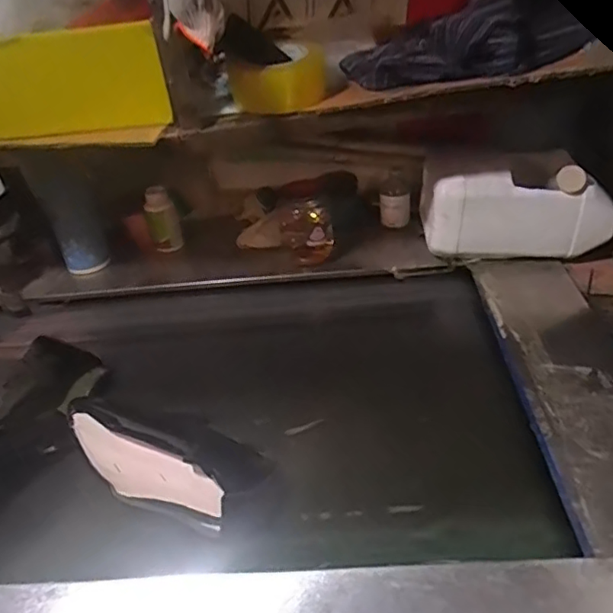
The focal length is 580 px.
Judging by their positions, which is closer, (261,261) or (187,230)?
(261,261)

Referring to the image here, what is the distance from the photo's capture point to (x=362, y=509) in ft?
1.926

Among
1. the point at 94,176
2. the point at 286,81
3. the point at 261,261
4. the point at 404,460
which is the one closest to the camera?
the point at 404,460

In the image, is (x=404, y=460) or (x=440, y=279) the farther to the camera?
(x=440, y=279)

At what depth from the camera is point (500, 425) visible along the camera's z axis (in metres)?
0.645

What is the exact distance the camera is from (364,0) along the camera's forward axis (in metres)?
0.886

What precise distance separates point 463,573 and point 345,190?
681mm

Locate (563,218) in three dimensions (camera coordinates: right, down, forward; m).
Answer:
(0.373, -0.128, 0.840)

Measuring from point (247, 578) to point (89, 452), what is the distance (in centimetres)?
24.9

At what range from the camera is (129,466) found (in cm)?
61.8

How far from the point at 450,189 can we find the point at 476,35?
206 millimetres

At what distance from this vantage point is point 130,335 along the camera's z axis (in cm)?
88.2

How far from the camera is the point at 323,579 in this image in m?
0.493

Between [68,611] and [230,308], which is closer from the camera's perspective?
[68,611]

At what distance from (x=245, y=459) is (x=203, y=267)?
0.473 metres

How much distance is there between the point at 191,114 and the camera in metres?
0.811

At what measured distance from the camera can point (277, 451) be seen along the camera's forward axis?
0.642 m

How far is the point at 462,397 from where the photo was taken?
2.310 ft

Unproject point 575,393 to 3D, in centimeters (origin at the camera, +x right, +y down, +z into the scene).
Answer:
(30.3, 9.7, 65.2)

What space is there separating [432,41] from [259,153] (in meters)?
0.431

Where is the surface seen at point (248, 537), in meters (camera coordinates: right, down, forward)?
(-0.055, 0.222, 0.563)

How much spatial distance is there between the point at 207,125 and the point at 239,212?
343 mm

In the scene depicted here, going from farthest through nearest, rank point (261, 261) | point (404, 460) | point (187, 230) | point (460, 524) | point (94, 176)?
point (187, 230) → point (261, 261) → point (94, 176) → point (404, 460) → point (460, 524)
